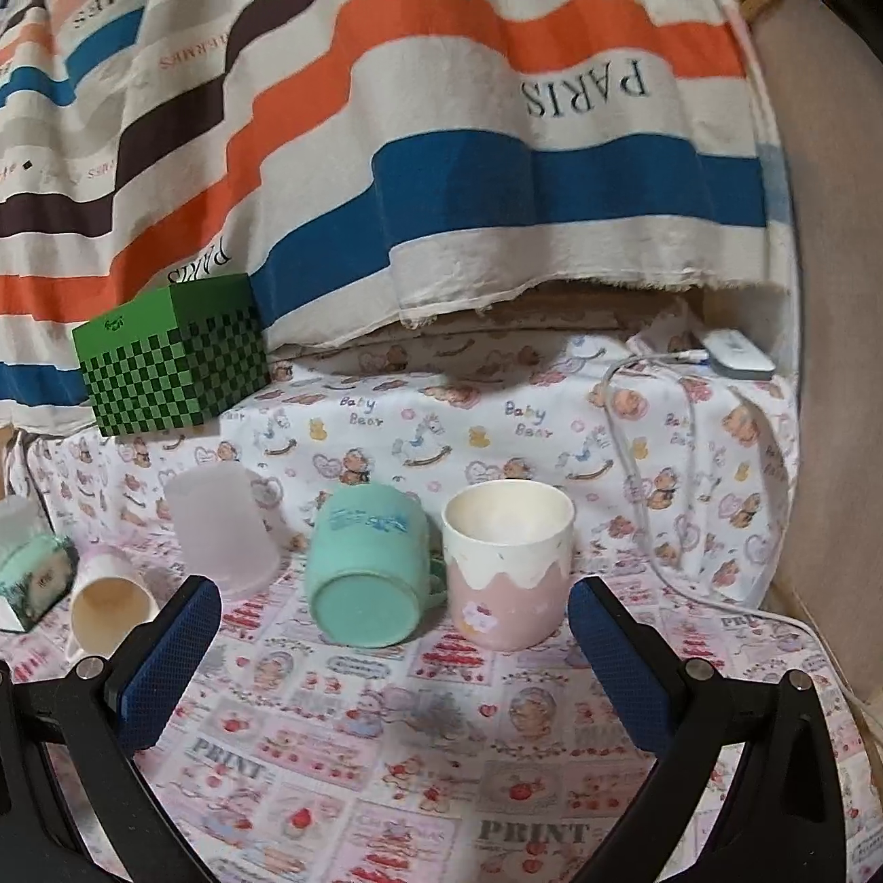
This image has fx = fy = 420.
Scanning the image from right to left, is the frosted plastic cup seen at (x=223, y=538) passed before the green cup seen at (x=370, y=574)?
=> no
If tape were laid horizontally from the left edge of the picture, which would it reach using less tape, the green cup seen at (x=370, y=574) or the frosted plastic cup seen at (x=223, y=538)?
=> the frosted plastic cup
